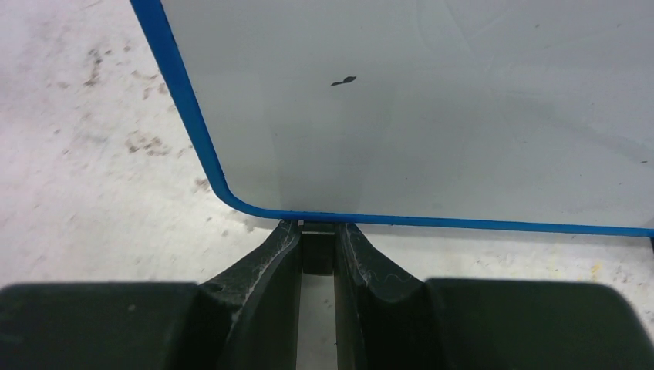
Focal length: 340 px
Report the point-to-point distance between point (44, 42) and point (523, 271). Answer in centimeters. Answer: 26.3 cm
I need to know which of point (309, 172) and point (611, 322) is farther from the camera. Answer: point (309, 172)
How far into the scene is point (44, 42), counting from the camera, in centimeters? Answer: 17.3 cm
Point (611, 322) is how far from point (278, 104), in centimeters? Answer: 7.2 cm
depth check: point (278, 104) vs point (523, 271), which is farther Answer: point (523, 271)
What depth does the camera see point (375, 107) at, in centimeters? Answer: 8.3 cm
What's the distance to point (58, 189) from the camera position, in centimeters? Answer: 15.3 cm
